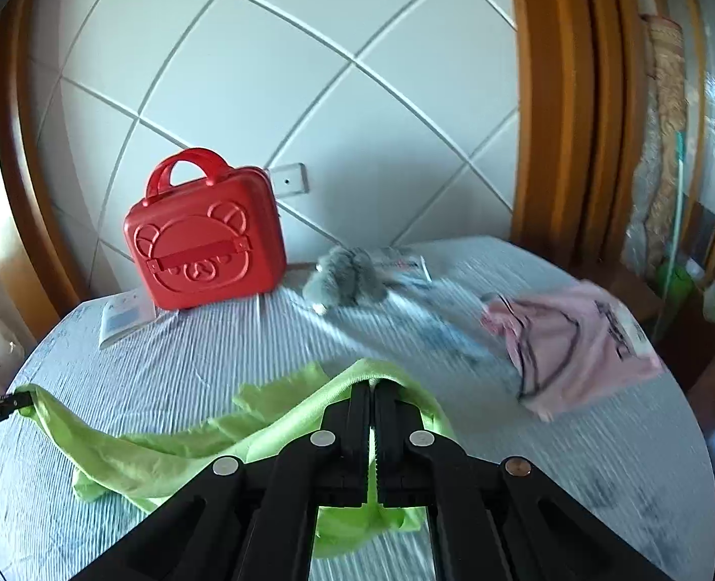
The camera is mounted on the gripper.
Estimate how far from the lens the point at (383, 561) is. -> The camera is 209 millimetres from the point at (383, 561).
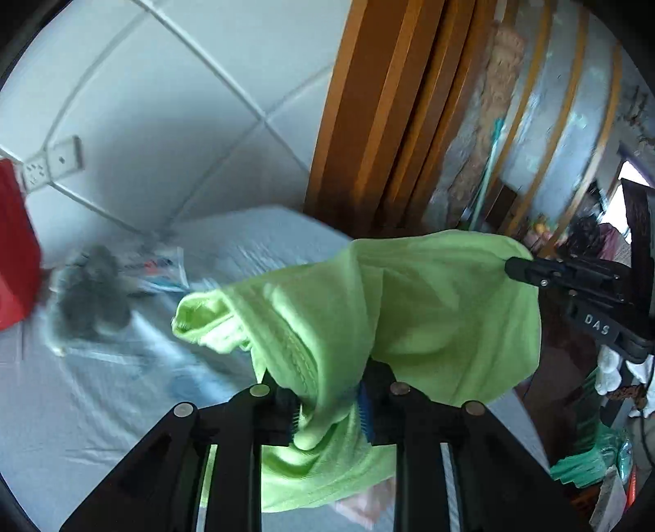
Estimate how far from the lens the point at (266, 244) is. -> The camera is 396 millimetres from the point at (266, 244).
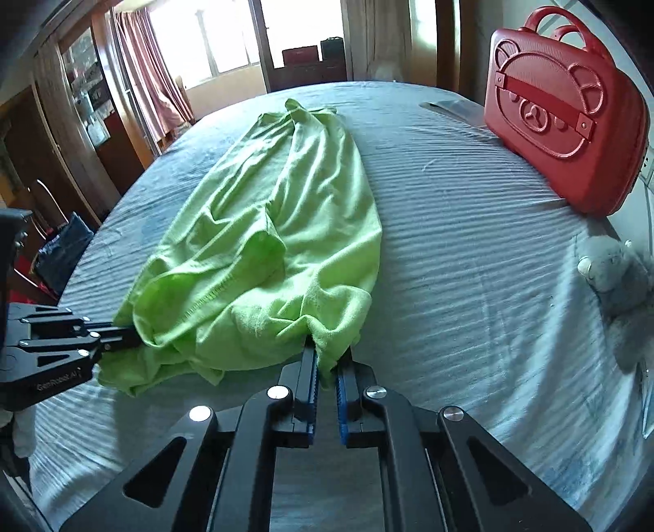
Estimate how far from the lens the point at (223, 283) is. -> The camera is 173 millimetres from the point at (223, 283).
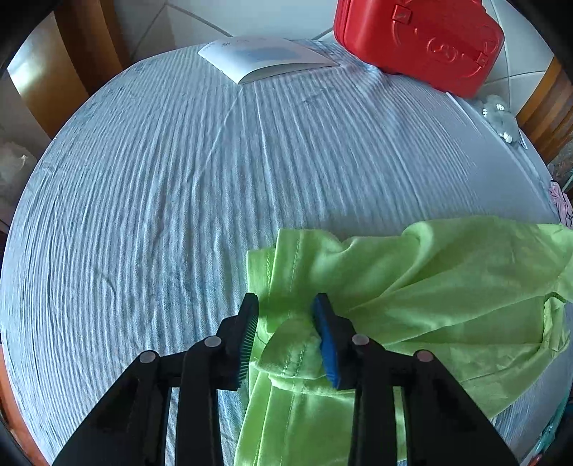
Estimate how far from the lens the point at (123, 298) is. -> The camera is 129 millimetres from the point at (123, 298).
